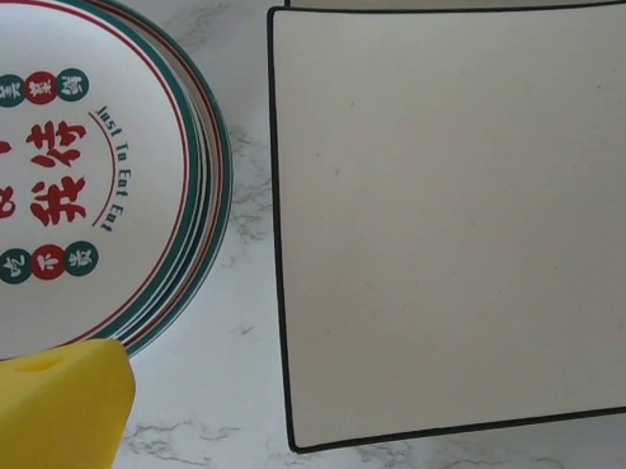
<question>left or right for the round plate at (88, 149)</question>
<answer>left</answer>
<question>Depth to the round plate at (88, 149), please. Report lengths in centimeters.</question>
<answer>23.8</answer>
